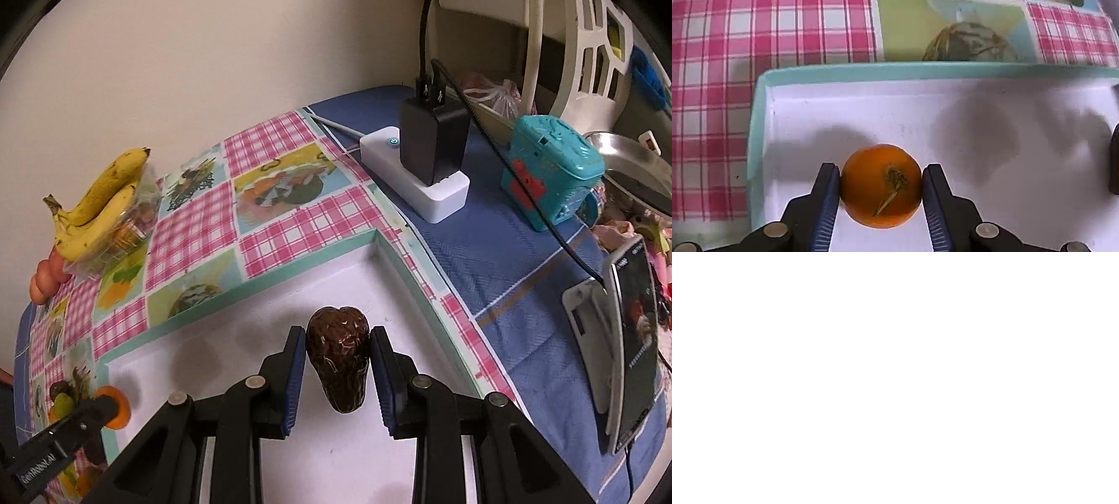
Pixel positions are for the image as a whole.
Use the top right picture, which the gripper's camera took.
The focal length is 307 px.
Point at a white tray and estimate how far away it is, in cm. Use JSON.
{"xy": [1022, 119], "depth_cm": 18.0}
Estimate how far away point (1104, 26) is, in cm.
23.9
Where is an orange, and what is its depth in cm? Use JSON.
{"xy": [881, 186], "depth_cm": 10.7}
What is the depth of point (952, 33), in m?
0.185
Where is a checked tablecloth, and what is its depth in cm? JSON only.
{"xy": [768, 35], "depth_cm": 15.7}
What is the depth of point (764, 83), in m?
0.122
